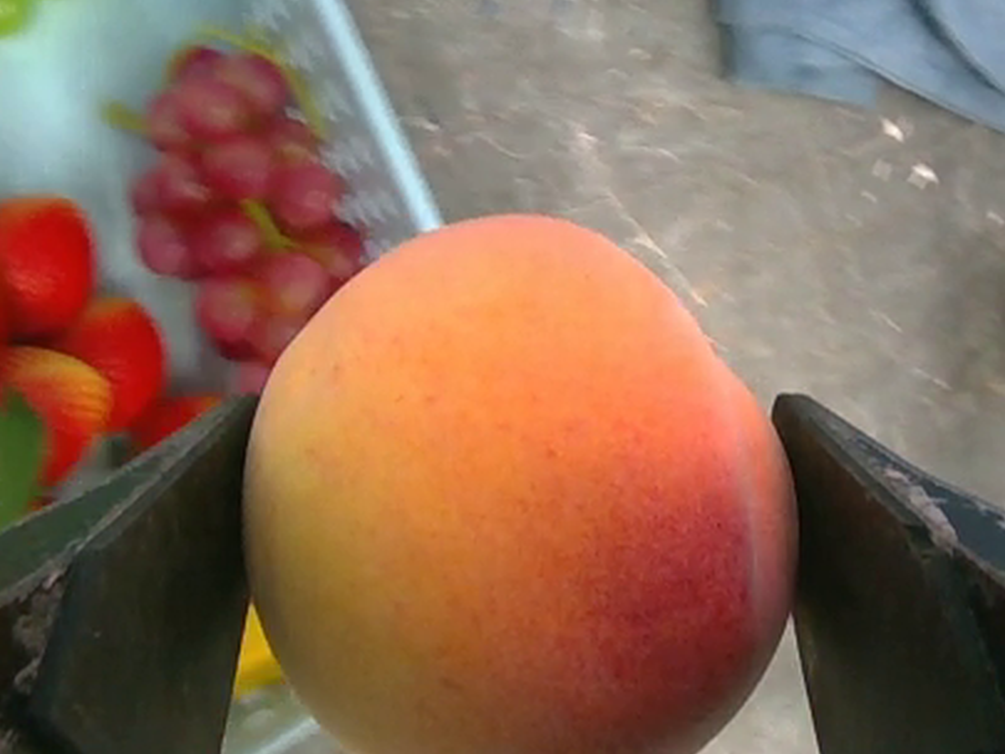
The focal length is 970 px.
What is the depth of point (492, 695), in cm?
9.7
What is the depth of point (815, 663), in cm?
12.1
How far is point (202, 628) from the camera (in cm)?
11.0
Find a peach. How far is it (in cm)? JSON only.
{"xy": [522, 497], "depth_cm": 9.9}
